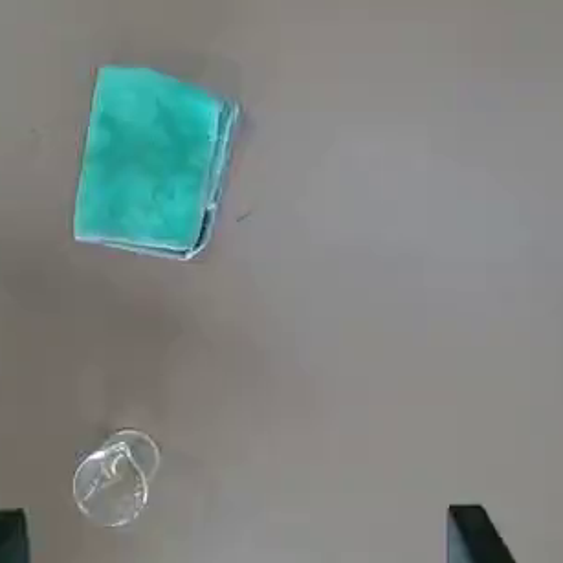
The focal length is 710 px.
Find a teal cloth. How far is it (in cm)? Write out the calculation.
Position in the image: (156, 140)
Edges: (140, 249), (167, 75)
Span in pixels = sqrt((167 - 140)^2 + (249 - 75)^2) = 176 px
Real span ≈ 14.6 cm
Distance = focal length * real span / span in pixels = 710 * 14.6 / 176 = 58.9 cm
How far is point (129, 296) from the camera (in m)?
0.62
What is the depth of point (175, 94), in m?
0.58
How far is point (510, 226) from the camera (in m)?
0.61
